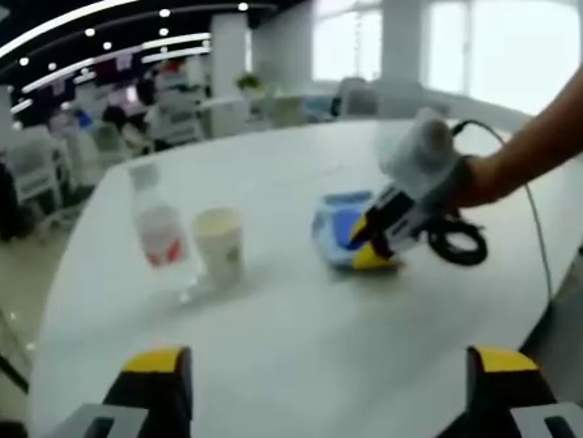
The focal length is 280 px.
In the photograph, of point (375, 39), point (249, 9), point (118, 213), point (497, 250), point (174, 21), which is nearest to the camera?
point (497, 250)

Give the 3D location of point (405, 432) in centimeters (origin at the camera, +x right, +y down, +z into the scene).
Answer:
(8.9, 17.6, 16.5)

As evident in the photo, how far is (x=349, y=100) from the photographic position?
2326 mm

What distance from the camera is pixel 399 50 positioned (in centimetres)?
267.4

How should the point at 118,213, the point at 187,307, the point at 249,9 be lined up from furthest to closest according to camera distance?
the point at 249,9 → the point at 118,213 → the point at 187,307

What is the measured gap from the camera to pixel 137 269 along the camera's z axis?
38.4cm

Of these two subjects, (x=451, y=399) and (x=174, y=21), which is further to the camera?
(x=174, y=21)

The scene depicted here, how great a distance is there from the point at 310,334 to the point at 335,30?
14.729ft

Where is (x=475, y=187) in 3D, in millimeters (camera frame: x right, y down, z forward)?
(179, -34, 230)

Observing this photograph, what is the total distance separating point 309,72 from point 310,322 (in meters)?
4.86

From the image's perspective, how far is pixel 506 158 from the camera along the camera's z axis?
209 millimetres

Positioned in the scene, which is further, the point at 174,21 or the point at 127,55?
the point at 174,21

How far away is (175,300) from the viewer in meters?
0.33

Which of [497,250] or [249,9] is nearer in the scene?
[497,250]

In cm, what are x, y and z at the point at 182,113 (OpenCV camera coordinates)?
(-127.1, -121.0, 286.1)

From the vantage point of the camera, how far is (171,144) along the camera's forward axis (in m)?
2.85

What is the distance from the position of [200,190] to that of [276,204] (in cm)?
21.7

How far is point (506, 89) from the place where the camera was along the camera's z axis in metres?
1.74

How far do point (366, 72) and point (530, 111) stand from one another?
226.3 cm

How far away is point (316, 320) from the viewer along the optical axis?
0.29 metres

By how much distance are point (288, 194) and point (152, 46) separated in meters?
6.03

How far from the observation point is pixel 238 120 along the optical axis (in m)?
3.07

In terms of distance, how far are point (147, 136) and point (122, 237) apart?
2298 millimetres
